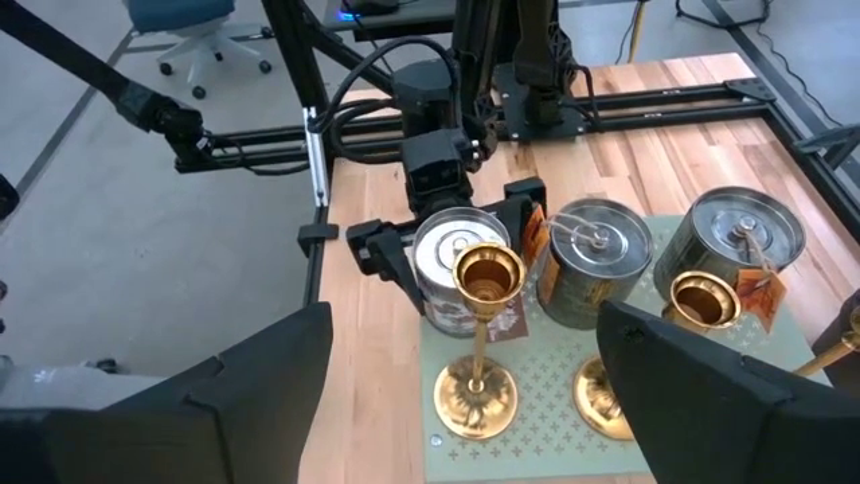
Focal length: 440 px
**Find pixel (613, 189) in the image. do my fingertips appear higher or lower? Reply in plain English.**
The fingertips are lower in the image.

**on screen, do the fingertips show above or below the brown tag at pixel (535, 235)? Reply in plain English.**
In the picture, the fingertips are below the brown tag at pixel (535, 235).

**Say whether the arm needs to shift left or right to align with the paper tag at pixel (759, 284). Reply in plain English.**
The paper tag at pixel (759, 284) lies to the gripper's right.

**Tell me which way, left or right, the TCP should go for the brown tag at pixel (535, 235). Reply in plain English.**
For alignment with the brown tag at pixel (535, 235), the direction of travel is right.

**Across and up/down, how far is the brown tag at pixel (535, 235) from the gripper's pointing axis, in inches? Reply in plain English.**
To center the brown tag at pixel (535, 235) on the tool axis, the gripper moves 3.2 in right and 2.6 in down.

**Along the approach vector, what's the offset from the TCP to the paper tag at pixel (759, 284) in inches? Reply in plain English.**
In the pointing direction, the distance still to close between the jaws and the paper tag at pixel (759, 284) is 7.2 in.

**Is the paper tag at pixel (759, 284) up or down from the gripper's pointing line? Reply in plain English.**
In gripper coordinates, pointing straight at the paper tag at pixel (759, 284) requires the gripper to move down.

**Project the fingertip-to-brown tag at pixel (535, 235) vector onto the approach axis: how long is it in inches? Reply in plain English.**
Measured along the approach axis, the fingertips are short of the brown tag at pixel (535, 235) by 9.9 in.

